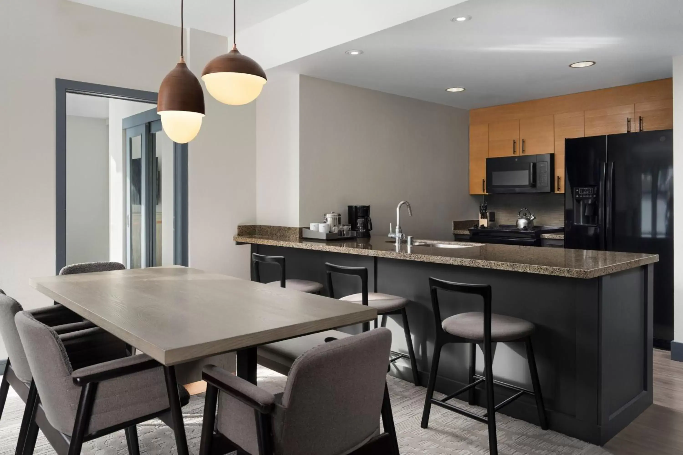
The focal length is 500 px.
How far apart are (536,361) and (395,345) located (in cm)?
102

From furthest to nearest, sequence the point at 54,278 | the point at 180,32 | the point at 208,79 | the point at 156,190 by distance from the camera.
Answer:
1. the point at 156,190
2. the point at 180,32
3. the point at 54,278
4. the point at 208,79

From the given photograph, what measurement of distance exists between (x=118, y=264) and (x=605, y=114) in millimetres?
4345

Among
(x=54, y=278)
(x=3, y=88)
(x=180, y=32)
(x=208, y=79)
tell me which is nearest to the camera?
(x=208, y=79)

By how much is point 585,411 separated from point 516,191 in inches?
124

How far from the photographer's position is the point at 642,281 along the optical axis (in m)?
2.81

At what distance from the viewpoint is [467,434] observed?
8.42 feet

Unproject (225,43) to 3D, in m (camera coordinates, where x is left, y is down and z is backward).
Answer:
(1.03, -1.63, -4.45)

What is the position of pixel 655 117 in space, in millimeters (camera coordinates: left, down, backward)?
(-2716, -955, -4355)

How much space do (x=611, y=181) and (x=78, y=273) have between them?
4015 mm

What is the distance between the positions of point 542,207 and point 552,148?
0.76 m

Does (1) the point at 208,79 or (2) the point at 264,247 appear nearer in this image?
(1) the point at 208,79

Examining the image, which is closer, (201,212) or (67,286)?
(67,286)

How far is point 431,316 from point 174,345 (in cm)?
204

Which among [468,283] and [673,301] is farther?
[673,301]

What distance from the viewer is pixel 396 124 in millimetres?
5004

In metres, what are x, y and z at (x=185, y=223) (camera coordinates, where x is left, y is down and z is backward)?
(1.32, -0.03, -4.25)

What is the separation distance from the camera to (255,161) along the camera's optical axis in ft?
15.3

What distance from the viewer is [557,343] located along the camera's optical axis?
8.45 feet

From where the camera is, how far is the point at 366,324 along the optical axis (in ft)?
9.48

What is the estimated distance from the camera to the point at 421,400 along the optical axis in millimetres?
2969

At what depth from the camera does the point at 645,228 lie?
398cm

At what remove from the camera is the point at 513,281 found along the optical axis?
2754 mm
